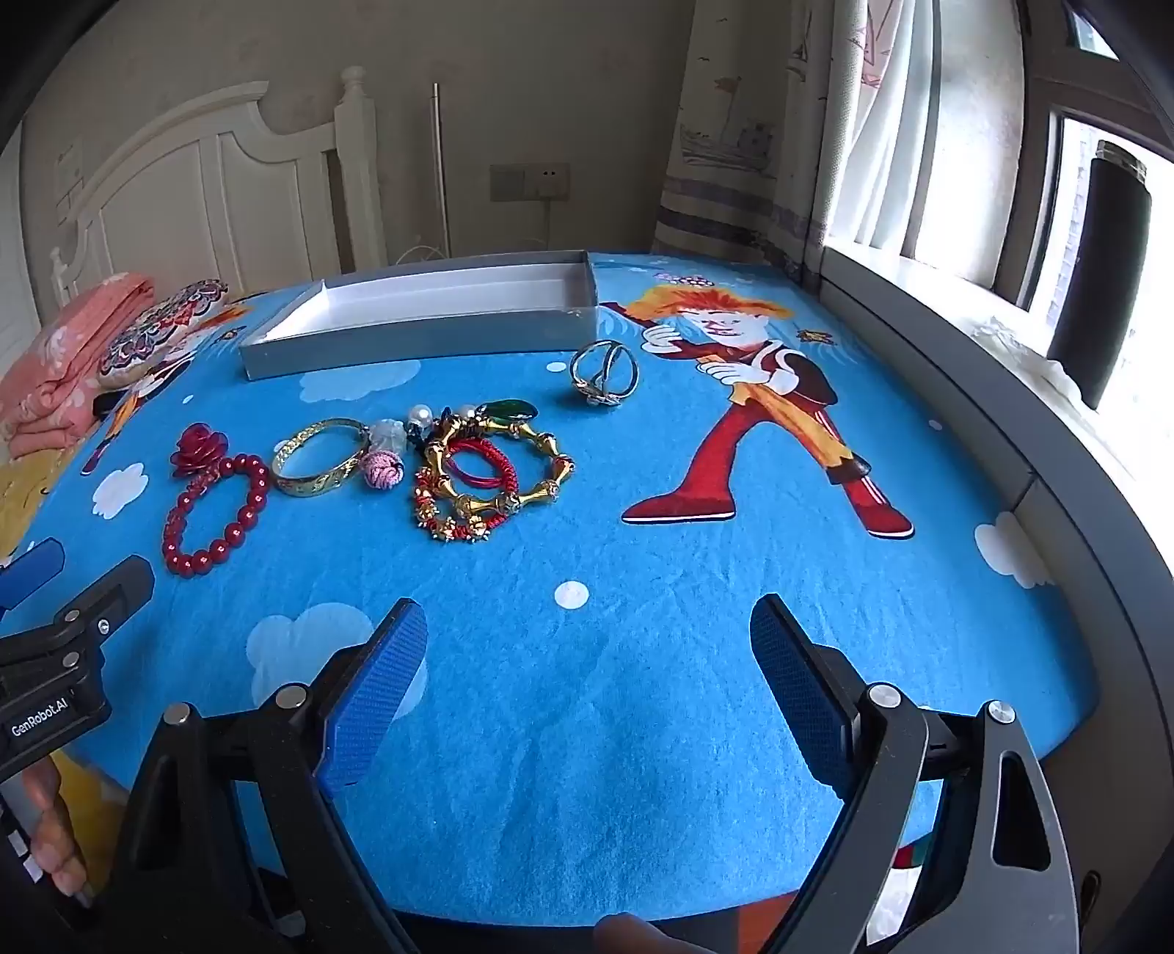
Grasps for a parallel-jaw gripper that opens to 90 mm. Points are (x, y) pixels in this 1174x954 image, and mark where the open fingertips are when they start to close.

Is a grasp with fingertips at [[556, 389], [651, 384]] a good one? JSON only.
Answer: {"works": true}

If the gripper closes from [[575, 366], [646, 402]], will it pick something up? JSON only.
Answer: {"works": true}

